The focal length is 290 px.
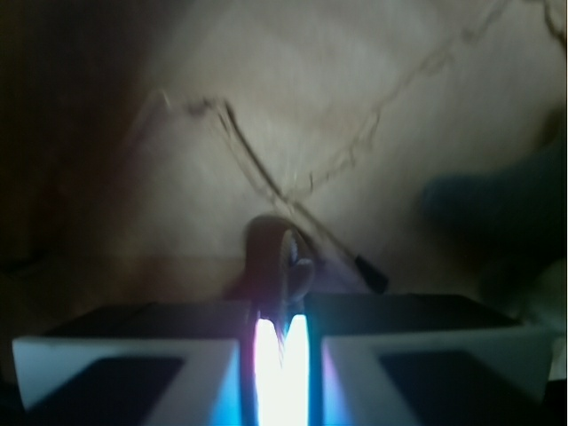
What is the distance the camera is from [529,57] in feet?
0.27

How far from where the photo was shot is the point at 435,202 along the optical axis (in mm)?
92

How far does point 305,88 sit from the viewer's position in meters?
0.10

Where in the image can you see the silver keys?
(301, 275)

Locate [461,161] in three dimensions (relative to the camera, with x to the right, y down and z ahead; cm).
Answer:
(6.1, -1.7, 9.0)

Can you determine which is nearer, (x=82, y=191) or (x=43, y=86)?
(x=43, y=86)

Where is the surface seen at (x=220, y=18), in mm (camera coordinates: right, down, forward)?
(-17, -68, 96)

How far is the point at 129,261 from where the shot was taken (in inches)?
4.52

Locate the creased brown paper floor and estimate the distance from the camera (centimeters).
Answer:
[356, 107], 9.4 centimeters

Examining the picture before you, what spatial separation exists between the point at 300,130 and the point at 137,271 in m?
0.08

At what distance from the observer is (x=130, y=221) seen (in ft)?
0.37

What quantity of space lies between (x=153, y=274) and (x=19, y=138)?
0.07 meters

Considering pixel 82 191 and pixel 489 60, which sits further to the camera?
pixel 82 191

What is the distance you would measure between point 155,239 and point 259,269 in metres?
0.04

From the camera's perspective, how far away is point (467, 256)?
0.09m

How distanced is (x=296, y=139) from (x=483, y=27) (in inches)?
2.68

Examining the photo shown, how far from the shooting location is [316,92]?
95 mm

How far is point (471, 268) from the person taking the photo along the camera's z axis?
3.64 inches
